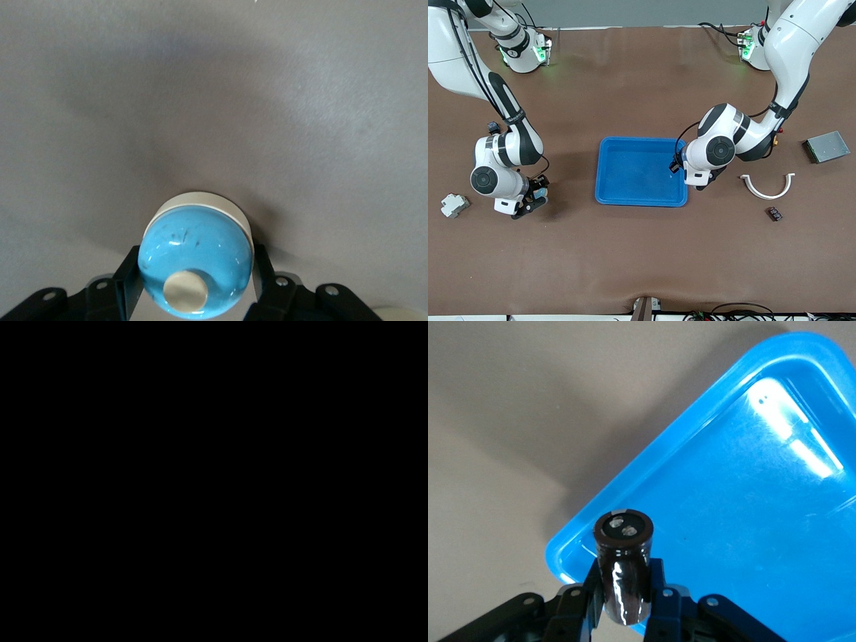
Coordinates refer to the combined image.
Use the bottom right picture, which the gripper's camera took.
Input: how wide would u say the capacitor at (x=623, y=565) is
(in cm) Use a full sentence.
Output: To grasp the capacitor at (x=623, y=565), the gripper must open about 2.5 centimetres.
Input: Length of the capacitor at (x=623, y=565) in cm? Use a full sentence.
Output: The estimate for the length of the capacitor at (x=623, y=565) is 6.3 centimetres.
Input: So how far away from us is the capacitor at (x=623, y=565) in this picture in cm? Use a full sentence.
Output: The image puts the capacitor at (x=623, y=565) at a depth of 12.3 centimetres.
